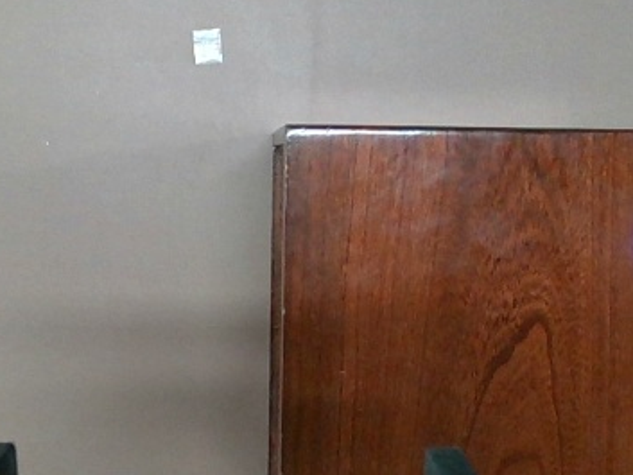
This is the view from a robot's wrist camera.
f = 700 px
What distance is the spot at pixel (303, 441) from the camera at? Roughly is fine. 44 cm
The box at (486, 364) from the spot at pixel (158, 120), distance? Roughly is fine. 35 cm
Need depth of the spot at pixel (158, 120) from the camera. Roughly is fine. 61 cm
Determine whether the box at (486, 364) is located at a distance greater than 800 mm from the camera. no
